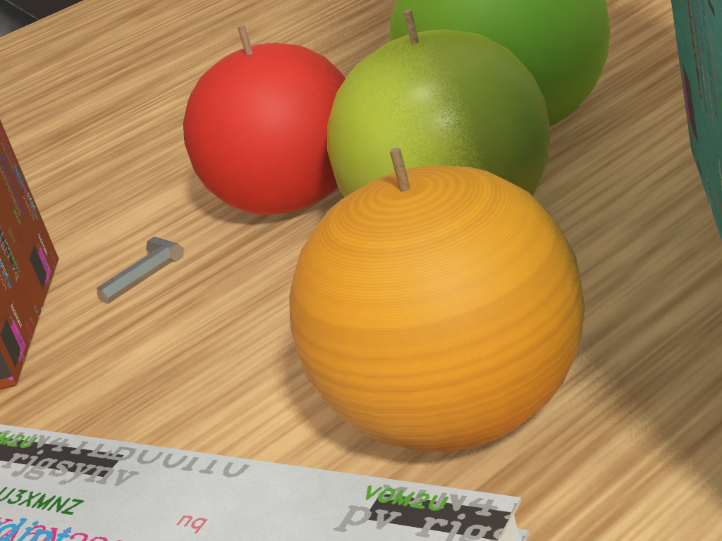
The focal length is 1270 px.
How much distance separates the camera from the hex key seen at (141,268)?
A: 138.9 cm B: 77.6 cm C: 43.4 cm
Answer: C
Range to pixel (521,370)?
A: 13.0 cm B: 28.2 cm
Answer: B
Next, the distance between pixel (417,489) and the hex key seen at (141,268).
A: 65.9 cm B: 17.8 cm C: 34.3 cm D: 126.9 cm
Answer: B
